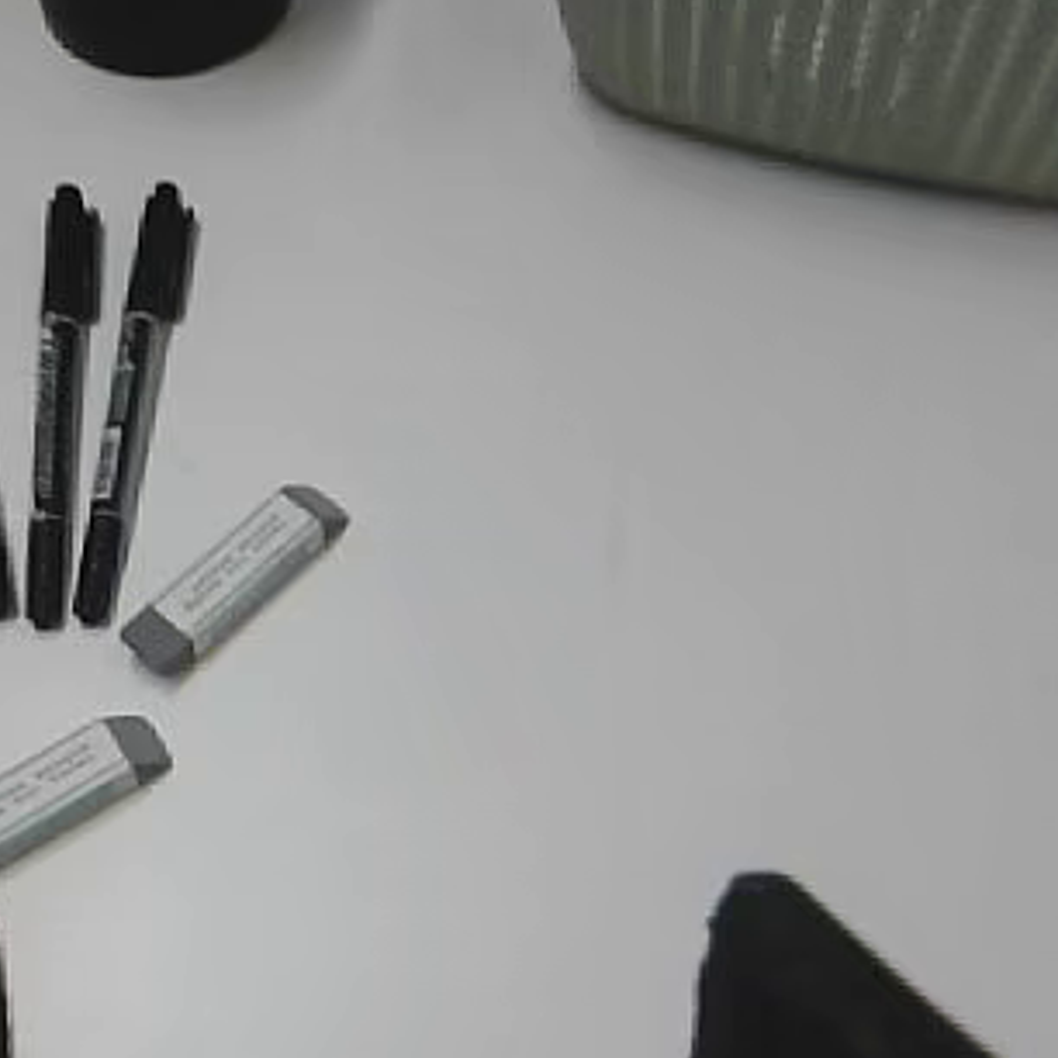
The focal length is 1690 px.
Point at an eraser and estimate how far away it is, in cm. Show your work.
Pixel: (271, 548)
Endpoints: (142, 662), (325, 498)
Apparent span = sqrt((325 - 142)**2 + (662 - 498)**2) = 246 px
Real span ~ 5.9 cm
Depth = focal length * real span / apparent span = 1690 * 5.9 / 246 = 40.5 cm
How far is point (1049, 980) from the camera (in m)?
0.338
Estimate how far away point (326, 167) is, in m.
0.462
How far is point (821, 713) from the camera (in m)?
0.370
